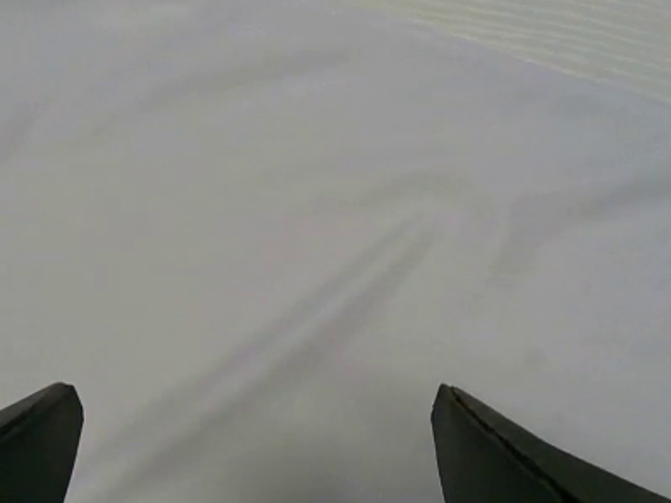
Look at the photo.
**Question:** Please say if the white cloth at column 227, row 204 is on the left or right of the tool. Tell me briefly.
**Answer:** In this image, the white cloth at column 227, row 204 sits on the gripper's left.

**Question:** How far off is the white cloth at column 227, row 204 from whoever took this picture? A rough figure will do. Tell me briefly.
**Answer:** The range from the camera to the white cloth at column 227, row 204 is 0.29 meters.

